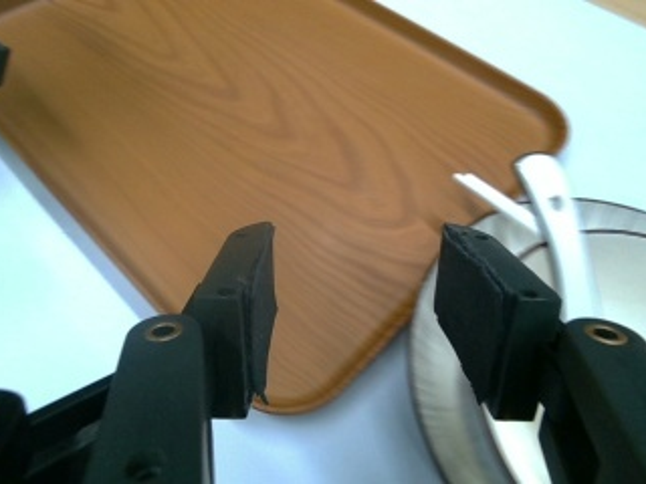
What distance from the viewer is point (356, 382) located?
0.650 ft

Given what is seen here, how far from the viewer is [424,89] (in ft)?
0.98

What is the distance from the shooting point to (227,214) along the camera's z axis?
0.24 meters

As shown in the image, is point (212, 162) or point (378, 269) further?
point (212, 162)

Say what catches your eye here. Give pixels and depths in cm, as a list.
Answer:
- white spoon [560,228]: 15.3 cm

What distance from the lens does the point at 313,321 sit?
0.693 ft

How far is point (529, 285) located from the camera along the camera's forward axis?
7.6 cm

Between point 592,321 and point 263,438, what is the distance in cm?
15.0

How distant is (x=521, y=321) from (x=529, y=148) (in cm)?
23.5

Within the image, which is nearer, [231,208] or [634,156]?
[231,208]

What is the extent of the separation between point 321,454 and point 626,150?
26.3 cm

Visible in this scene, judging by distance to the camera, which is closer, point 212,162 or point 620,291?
point 620,291

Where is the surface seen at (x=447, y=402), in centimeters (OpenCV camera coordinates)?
(4.7, 6.1, 16.7)

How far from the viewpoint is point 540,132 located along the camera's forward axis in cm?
28.2

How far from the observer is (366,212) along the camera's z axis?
24.5cm

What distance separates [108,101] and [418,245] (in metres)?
0.22

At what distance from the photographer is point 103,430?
5.1 centimetres

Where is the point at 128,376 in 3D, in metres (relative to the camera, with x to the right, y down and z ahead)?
(-0.027, 0.019, 0.060)
